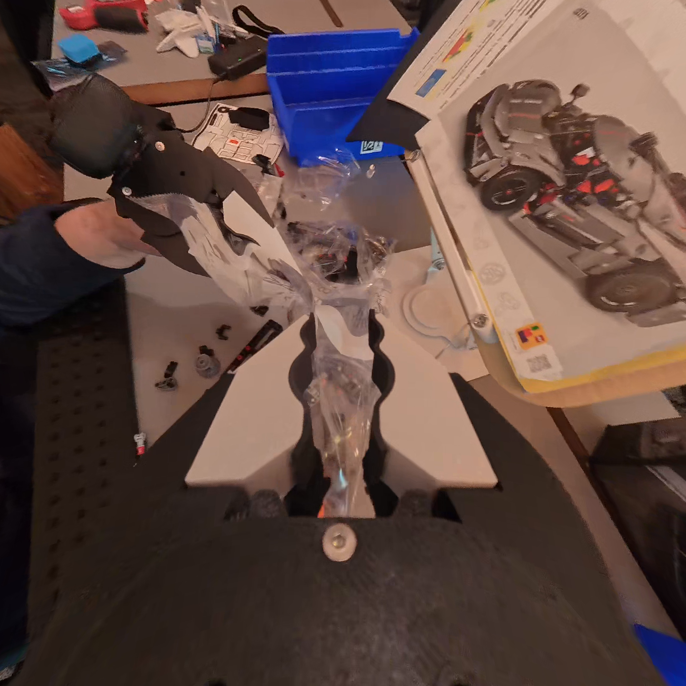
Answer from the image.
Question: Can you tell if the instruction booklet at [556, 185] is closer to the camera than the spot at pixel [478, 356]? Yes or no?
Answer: yes

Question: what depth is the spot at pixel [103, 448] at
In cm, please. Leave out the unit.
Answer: 31.3

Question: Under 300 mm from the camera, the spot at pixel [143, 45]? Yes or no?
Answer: no

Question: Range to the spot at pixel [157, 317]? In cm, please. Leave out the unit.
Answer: 39.8

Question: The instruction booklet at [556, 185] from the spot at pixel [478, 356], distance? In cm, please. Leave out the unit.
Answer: 24.2

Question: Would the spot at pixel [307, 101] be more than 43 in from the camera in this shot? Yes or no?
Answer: no

